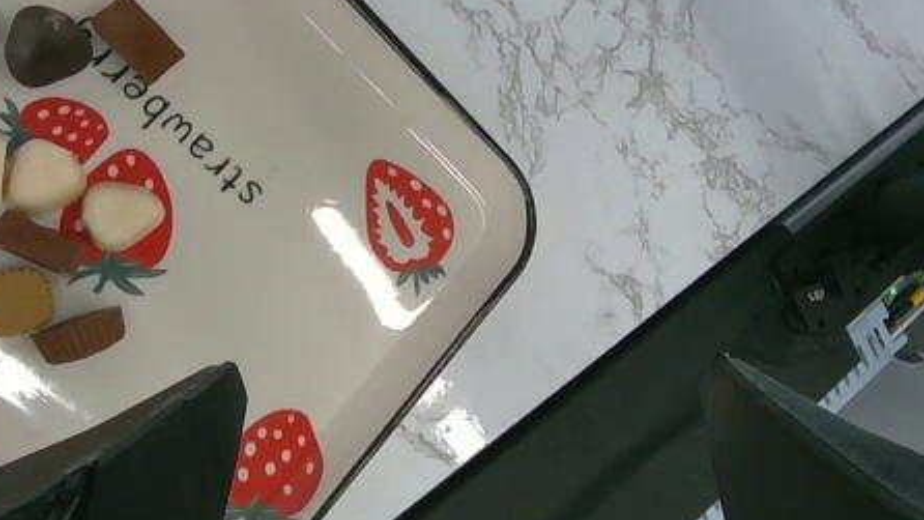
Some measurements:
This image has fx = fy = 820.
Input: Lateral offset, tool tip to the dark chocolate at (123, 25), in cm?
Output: left by 15.0 cm
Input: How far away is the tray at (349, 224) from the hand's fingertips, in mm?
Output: 265 mm
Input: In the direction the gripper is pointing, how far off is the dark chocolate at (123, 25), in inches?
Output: 8.8 in
